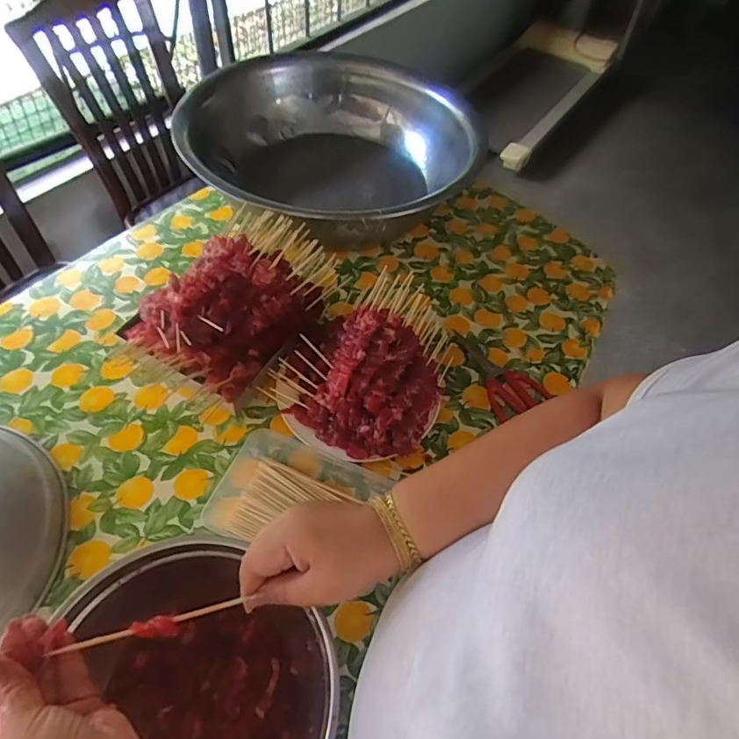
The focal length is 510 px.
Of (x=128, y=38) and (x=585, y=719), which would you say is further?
(x=128, y=38)

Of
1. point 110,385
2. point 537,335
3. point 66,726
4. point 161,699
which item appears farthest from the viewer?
point 537,335

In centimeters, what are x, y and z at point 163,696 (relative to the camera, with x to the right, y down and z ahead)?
(-21.4, 34.0, 52.8)

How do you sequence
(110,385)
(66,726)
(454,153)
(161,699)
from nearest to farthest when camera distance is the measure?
1. (66,726)
2. (161,699)
3. (110,385)
4. (454,153)

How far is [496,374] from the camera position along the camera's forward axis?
0.859 metres

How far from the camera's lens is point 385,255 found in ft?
3.384

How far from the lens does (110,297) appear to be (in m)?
0.909

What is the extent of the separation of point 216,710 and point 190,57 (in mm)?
1910

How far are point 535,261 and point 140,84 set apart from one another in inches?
48.43

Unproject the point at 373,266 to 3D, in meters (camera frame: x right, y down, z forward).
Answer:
(0.008, -0.205, 1.007)

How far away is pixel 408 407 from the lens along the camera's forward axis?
0.742 m

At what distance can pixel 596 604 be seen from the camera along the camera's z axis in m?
0.209

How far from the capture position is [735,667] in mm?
162

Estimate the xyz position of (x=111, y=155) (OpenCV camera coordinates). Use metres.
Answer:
(-0.737, -0.611, 1.451)

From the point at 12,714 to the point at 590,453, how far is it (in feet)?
1.243

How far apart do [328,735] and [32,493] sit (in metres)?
0.480

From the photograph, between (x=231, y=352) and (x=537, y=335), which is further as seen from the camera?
(x=537, y=335)

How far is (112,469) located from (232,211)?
607mm

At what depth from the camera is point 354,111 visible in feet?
3.909

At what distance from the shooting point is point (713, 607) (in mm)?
178

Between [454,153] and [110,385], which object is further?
[454,153]

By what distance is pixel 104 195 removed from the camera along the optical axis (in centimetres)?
150.3

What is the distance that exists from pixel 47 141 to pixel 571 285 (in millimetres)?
1495
